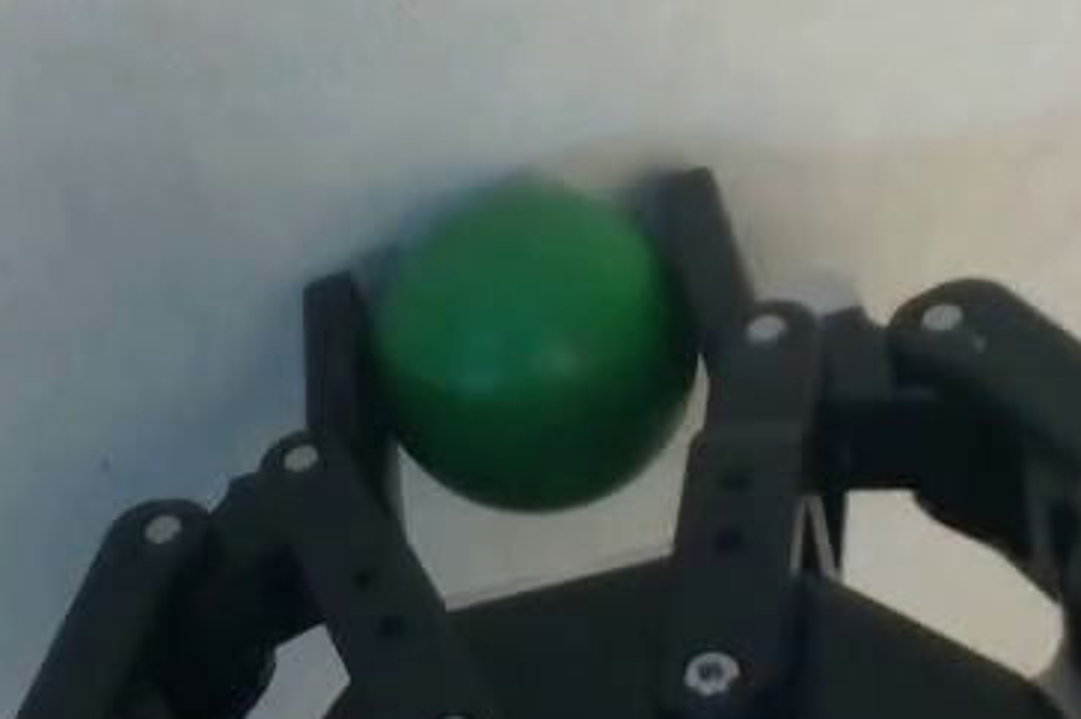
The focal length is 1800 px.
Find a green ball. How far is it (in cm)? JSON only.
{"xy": [530, 319], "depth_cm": 22.3}
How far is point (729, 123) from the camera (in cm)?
24.3
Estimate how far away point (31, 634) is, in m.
0.303
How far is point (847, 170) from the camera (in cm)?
24.7
